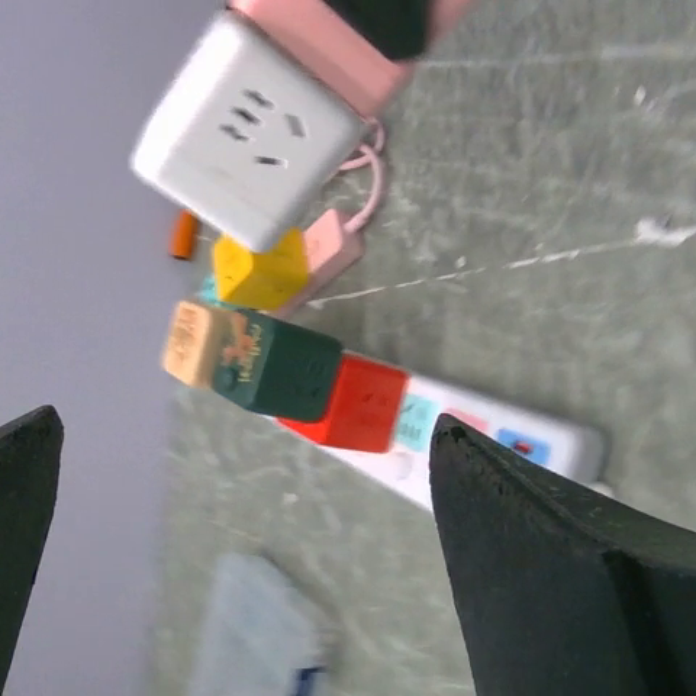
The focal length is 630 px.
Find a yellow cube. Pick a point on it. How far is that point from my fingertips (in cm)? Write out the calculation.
Where the fingertips would meet: at (245, 425), depth ≈ 14.9 cm
Yellow cube: at (261, 279), depth ≈ 53.1 cm
Forward = object depth − fingertip depth = 53.1 − 14.9 = 38.2 cm
Right of the fingertips ≈ -0.2 cm
Down from the fingertips ≈ -7.9 cm
Total distance = √(forward² + right² + down²) = √(38.2² + (-0.2)² + (-7.9)²) = 39.0 cm
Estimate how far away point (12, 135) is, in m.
0.708
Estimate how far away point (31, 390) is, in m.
0.708
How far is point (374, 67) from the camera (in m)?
0.198
